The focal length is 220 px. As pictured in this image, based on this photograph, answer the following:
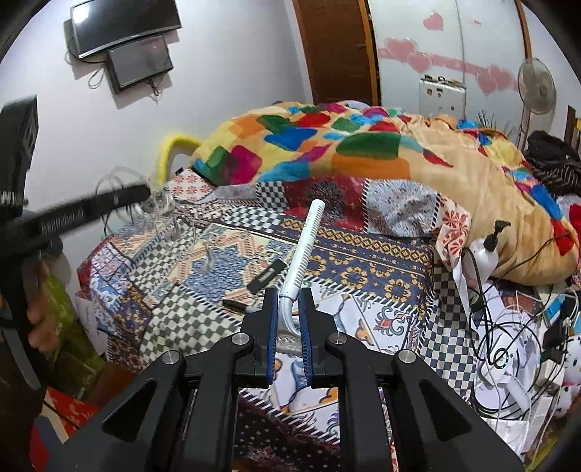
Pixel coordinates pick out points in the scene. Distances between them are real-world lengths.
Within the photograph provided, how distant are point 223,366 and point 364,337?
0.825ft

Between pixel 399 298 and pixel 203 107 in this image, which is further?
pixel 203 107

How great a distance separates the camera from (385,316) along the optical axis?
0.275 m

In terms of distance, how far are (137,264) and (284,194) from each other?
1.346 feet

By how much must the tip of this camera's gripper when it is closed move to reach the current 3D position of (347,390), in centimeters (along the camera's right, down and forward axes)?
(1.8, 0.8, -7.6)

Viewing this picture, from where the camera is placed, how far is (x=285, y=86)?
6.814 feet

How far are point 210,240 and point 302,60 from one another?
9.069 ft

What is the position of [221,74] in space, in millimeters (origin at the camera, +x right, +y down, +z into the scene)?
(-486, -1297, 1351)

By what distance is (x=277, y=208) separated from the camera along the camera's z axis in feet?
1.965

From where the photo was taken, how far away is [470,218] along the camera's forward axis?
315 millimetres

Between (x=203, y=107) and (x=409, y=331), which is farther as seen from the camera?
(x=203, y=107)

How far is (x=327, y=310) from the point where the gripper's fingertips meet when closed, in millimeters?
196

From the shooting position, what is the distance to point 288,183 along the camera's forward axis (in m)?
0.545

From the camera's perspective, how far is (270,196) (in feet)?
1.943

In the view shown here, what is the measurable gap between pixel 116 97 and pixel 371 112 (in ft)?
4.444

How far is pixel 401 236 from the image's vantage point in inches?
15.62

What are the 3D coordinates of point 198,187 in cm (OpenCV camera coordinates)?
(-32.3, -19.8, 78.6)

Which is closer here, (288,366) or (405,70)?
(288,366)

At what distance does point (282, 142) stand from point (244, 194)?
216 mm

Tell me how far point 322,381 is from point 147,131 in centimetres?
147.9

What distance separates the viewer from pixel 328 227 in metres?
0.419

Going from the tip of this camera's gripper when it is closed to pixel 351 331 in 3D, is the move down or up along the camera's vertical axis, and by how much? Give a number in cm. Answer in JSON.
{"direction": "down", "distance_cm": 8.6}

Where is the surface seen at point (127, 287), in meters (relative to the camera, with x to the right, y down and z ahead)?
(-0.355, 0.107, 0.410)

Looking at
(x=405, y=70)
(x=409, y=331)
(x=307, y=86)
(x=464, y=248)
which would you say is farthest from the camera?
(x=307, y=86)

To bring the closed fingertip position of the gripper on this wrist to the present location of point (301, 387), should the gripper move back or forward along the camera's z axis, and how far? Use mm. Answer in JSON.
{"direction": "forward", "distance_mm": 105}

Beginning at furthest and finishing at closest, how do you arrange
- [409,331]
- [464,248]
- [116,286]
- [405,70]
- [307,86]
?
[307,86]
[405,70]
[116,286]
[464,248]
[409,331]

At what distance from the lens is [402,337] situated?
0.246 meters
